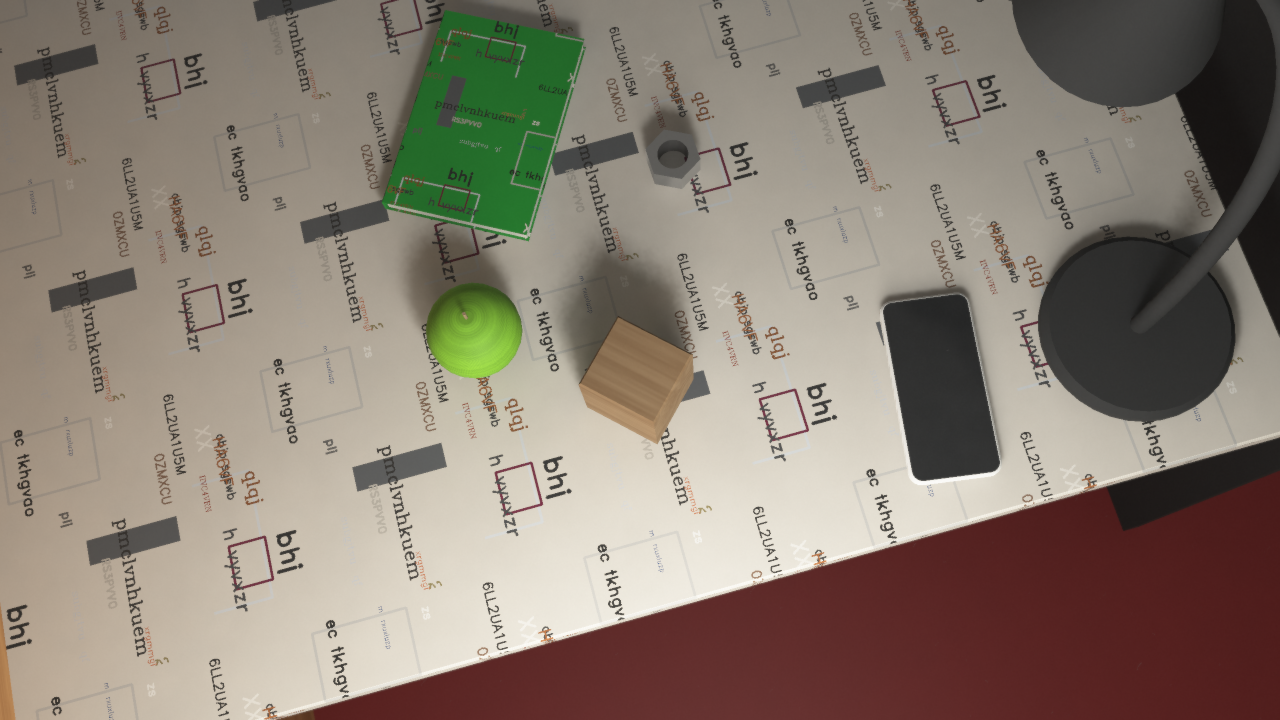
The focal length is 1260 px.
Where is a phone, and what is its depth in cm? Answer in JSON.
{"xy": [939, 389], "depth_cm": 94.0}
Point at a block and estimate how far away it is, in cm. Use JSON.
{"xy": [637, 379], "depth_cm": 88.5}
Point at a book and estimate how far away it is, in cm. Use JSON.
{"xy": [485, 125], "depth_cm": 100.7}
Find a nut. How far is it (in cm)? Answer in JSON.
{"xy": [673, 144], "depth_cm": 99.8}
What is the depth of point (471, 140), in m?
1.00
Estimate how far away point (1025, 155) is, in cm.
99.4
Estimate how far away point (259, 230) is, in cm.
100.8
